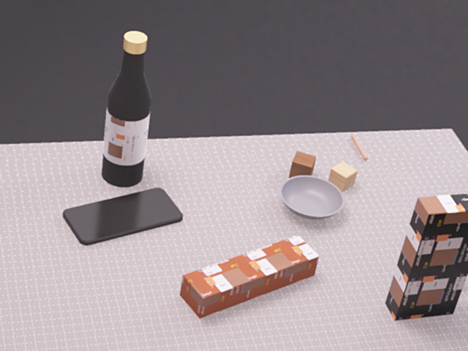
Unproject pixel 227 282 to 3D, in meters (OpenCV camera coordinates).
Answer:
(-0.009, 0.135, 1.378)

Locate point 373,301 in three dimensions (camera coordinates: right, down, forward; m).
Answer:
(0.184, 0.167, 1.443)

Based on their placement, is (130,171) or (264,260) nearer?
(264,260)

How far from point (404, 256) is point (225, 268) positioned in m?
0.228

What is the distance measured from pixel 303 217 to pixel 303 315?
0.609ft

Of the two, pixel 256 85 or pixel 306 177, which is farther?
pixel 256 85

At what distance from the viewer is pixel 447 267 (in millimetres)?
1381

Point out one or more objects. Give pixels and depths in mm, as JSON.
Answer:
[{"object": "phone", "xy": [122, 216], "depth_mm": 1498}, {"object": "block", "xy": [302, 164], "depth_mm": 1615}]

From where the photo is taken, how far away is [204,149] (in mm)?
1663

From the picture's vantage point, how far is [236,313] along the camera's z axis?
1.389 meters

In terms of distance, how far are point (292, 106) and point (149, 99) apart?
1.723m

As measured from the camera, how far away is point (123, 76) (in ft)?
4.817

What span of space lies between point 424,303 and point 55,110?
5.861 ft

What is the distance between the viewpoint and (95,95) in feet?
10.141

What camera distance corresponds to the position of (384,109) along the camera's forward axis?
324.9 centimetres

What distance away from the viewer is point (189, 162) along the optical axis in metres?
1.631

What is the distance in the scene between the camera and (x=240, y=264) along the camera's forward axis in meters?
1.410

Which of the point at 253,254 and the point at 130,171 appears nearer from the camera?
the point at 253,254
